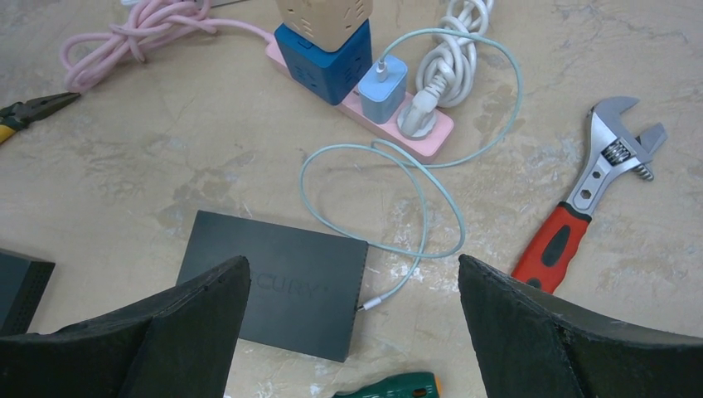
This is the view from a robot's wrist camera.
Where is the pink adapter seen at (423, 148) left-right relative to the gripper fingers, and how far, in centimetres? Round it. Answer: Right 6 centimetres.
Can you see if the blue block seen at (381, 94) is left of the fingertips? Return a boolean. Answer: False
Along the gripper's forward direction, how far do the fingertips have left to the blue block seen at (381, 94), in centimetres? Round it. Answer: 18 centimetres.
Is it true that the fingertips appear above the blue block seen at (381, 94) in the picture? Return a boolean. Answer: False.
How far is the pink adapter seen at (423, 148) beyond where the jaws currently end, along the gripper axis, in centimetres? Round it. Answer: 17 centimetres.
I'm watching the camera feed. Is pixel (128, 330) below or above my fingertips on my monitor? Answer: Below.
